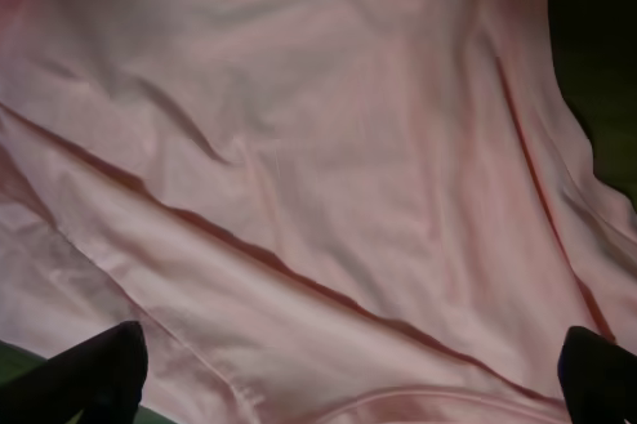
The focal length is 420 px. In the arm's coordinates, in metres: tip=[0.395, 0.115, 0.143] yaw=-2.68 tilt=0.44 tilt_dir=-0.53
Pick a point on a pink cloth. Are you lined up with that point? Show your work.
Pink cloth: pixel (237, 128)
Spot straight below the gripper: (419, 249)
Gap right in the picture ~ -0.114 m
Gap up in the picture ~ 0.071 m
Picture right, in the arm's axes = (cos(yaw), sin(yaw)) = (cos(-2.68), sin(-2.68)) = (-0.895, -0.445)
Picture up, in the arm's axes = (-sin(yaw), cos(yaw)) = (0.445, -0.895)
Move = gap right * picture right + gap up * picture up = -0.114 * (-0.895, -0.445) + 0.071 * (0.445, -0.895) = (0.134, -0.013) m
Goal = tip + move = (0.395, 0.115) + (0.134, -0.013) = (0.529, 0.102) m
Distance to move = sqrt(0.134**2 + (-0.013)**2) = 0.135 m
Lined up (within 0.02 m)? 0.135 >= 0.02, so no
